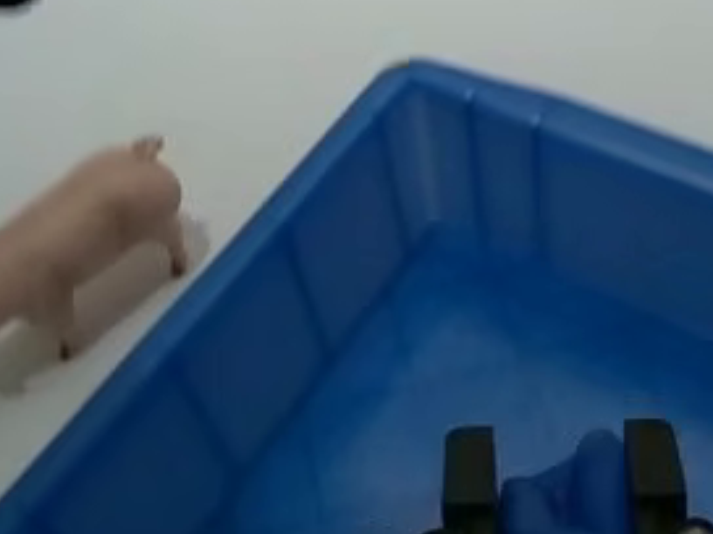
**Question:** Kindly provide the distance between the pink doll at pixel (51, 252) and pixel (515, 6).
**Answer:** 216 millimetres

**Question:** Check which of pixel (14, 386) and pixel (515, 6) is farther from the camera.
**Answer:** pixel (515, 6)

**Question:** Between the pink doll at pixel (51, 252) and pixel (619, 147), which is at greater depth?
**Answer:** the pink doll at pixel (51, 252)

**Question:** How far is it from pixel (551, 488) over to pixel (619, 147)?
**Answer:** 149 millimetres

